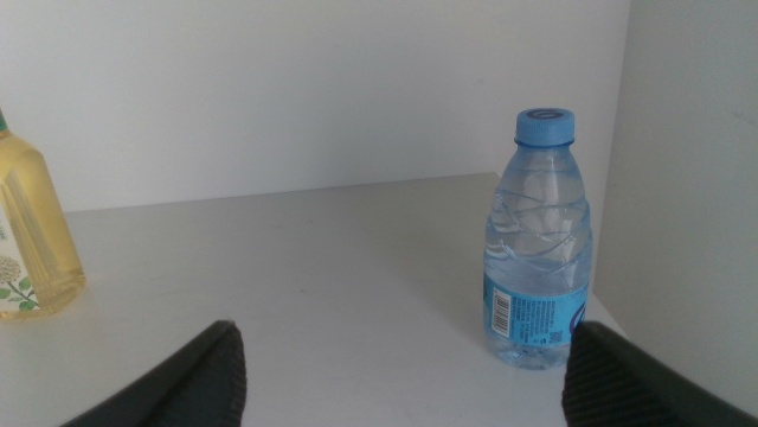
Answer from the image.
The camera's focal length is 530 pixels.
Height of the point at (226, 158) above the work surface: 5 cm
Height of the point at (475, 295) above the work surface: 0 cm
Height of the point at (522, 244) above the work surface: 9 cm
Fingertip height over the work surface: 17 cm
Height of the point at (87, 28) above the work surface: 20 cm
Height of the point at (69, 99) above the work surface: 13 cm
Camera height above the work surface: 24 cm
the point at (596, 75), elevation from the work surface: 11 cm
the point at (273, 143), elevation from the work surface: 6 cm
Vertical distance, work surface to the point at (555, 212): 11 cm
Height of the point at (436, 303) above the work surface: 0 cm
